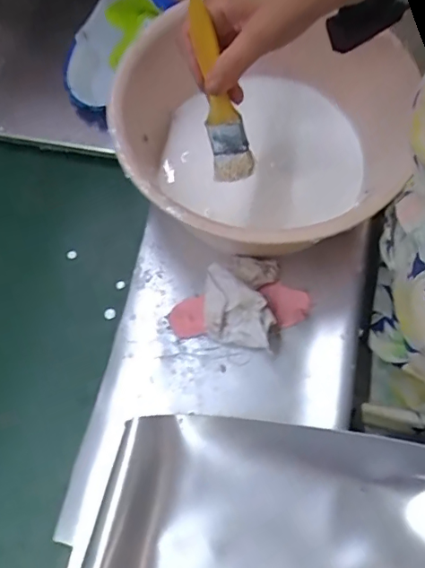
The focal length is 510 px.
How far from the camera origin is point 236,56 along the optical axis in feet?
1.374

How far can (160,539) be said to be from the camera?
46.6cm

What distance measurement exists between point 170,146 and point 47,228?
0.192 metres

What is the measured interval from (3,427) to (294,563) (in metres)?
0.341

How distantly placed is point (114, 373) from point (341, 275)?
0.883 ft

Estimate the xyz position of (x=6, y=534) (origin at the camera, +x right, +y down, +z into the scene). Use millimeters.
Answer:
(-209, 254, 519)

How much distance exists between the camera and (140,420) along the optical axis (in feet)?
1.586

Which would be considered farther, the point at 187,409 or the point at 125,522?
the point at 187,409

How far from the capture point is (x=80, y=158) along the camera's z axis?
26.04 inches

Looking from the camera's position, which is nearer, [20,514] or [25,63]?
[20,514]

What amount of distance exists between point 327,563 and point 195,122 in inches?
19.21

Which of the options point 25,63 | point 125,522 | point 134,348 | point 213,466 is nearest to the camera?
point 125,522

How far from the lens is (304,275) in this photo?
0.566m

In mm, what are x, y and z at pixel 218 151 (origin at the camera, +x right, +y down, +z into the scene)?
(5, -124, 473)

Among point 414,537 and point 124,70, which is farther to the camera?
point 124,70

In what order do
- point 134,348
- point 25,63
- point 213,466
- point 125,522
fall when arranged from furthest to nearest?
point 25,63, point 134,348, point 213,466, point 125,522

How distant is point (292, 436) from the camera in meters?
0.459

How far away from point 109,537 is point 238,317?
0.761ft

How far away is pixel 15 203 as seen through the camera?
0.641 m

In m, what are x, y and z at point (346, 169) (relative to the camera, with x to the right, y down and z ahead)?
(0.159, -0.136, 0.601)

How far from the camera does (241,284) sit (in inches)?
20.45

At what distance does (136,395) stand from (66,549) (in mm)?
154

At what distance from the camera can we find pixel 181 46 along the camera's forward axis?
58.5cm
